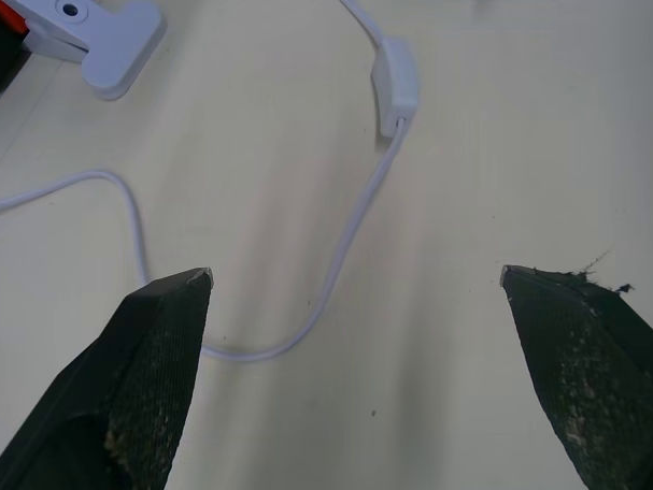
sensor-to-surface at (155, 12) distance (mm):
279
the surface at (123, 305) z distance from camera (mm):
76
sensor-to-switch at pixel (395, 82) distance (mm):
207
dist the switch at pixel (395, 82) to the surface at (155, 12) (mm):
182
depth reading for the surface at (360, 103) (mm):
246
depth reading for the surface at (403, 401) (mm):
189
